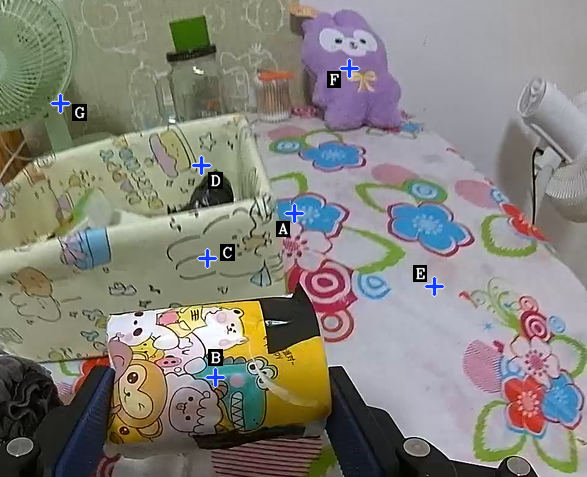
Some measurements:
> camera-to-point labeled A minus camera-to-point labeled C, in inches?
The difference in camera distance, the point labeled A minus the point labeled C, is 6.4 inches.
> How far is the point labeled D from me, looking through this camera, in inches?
Looking through the camera, the point labeled D is about 11.7 inches away.
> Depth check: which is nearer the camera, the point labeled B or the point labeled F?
Of the two, the point labeled B and the point labeled F, the one nearest the camera is the point labeled B.
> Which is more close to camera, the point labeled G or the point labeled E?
Between the point labeled G and the point labeled E, the one that comes first in depth is the point labeled E.
